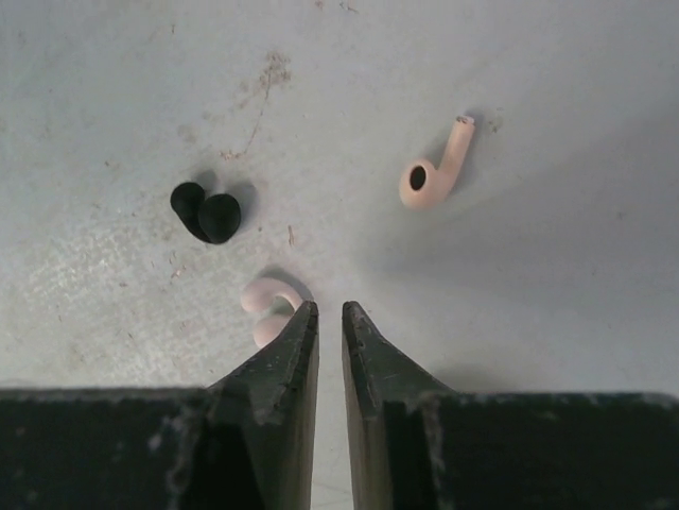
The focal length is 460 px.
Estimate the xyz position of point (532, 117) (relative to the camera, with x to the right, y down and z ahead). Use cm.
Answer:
(5.7, -4.0, 13.5)

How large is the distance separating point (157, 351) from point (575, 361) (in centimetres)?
17.2

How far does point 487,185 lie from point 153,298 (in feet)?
0.47

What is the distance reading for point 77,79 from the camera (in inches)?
6.56

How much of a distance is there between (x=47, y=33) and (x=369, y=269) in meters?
0.15

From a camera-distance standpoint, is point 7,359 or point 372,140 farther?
point 7,359

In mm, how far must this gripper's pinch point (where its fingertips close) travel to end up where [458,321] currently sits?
49

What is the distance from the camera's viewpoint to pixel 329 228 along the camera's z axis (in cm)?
16.3

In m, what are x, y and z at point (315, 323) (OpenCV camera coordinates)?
(-0.007, 0.021, 0.141)

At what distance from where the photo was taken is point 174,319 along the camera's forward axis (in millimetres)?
197

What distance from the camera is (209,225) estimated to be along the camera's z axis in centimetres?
16.1

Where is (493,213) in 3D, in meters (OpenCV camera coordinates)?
(0.049, -0.013, 0.148)

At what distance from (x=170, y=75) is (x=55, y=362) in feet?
0.53

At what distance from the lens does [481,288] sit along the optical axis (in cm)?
15.8

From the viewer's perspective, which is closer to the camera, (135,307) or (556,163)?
(556,163)

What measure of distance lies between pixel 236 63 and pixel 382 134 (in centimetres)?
5.4

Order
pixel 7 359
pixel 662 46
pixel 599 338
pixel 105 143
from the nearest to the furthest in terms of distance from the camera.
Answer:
pixel 662 46 → pixel 599 338 → pixel 105 143 → pixel 7 359

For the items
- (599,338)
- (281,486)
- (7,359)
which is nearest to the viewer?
(281,486)

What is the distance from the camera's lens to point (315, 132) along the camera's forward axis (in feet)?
0.50

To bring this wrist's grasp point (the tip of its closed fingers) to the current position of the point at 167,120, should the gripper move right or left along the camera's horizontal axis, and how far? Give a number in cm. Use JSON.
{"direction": "left", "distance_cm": 5.9}

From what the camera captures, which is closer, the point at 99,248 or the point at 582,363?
the point at 582,363

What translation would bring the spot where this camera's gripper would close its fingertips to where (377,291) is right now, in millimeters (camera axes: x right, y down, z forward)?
(17, -5, 18)

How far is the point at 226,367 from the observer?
0.654ft

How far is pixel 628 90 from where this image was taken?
0.415ft

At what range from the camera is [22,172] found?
189 mm

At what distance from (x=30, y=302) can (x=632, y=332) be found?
10.02 inches

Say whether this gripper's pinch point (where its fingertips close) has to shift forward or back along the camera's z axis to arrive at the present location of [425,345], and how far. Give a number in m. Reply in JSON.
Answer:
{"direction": "forward", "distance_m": 0.022}
